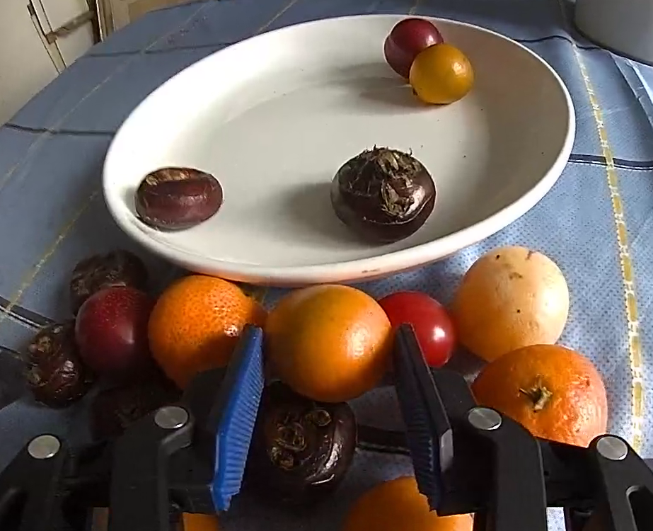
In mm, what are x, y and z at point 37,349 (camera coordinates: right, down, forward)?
(-128, 40, 160)

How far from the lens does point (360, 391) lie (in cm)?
12.1

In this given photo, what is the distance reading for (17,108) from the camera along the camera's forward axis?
1045 mm

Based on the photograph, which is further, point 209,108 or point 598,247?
point 209,108

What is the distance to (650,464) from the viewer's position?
106 mm

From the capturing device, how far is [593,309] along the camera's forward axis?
0.150 meters

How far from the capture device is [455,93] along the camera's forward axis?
9.03 inches

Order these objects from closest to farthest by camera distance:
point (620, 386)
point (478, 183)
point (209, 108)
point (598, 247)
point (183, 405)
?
point (183, 405) → point (620, 386) → point (598, 247) → point (478, 183) → point (209, 108)

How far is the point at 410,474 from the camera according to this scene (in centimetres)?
12.9

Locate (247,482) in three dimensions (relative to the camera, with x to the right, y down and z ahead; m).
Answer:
(-0.027, 0.075, 0.135)

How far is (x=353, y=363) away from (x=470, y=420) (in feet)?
0.142

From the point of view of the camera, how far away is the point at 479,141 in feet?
0.712

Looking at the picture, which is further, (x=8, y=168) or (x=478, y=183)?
(x=8, y=168)

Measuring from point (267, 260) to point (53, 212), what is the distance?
0.628 ft

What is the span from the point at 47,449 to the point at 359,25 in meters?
0.328

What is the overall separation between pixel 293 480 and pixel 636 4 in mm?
388

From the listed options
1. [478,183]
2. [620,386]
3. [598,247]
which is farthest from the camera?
[478,183]

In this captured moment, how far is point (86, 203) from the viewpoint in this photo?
26.3 cm

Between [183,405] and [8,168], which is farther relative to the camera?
[8,168]

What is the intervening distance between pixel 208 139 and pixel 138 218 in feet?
0.314

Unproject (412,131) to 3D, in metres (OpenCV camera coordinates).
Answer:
(0.049, -0.075, 0.234)

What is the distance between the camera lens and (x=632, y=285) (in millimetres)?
152

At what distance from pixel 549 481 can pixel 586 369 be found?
5.0cm
